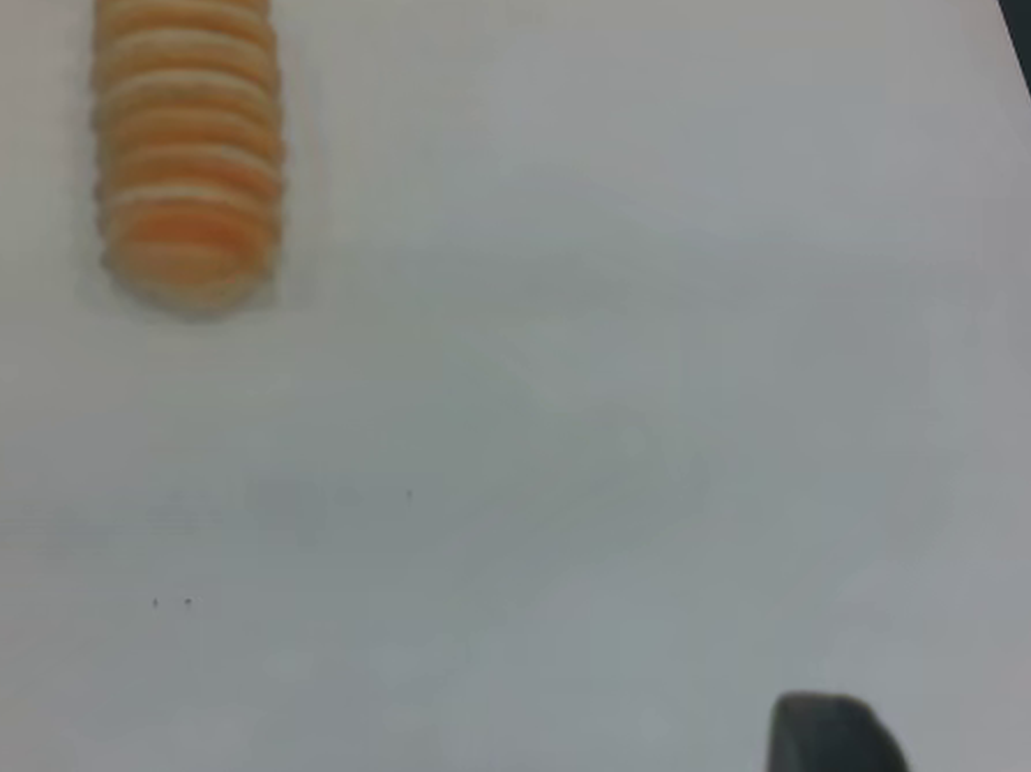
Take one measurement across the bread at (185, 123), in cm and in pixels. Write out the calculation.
Actual size: about 6.3 cm
Opposite edges: (95, 127), (279, 119)
Size in pixels = sqrt((279 - 95)^2 + (127 - 119)^2) = 184 px
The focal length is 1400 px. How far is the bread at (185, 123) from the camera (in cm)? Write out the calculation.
Distance from the camera = focal length * actual size / size in pixels = 1400 * 6.3 / 184 = 47.9 cm
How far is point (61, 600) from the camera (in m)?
0.432
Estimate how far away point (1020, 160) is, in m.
0.537
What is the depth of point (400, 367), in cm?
47.8
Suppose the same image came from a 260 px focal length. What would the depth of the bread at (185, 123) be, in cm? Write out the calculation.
Distance from the camera = focal length * actual size / size in pixels = 260 * 6.3 / 184 = 8.9 cm
